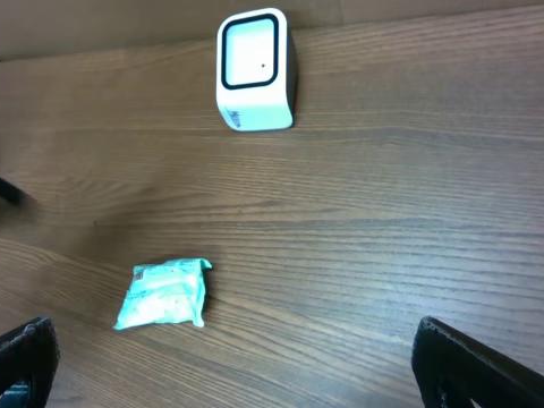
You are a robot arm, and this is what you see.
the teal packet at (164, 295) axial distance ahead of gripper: 0.268 m
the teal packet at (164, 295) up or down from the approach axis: down
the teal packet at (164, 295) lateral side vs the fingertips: left
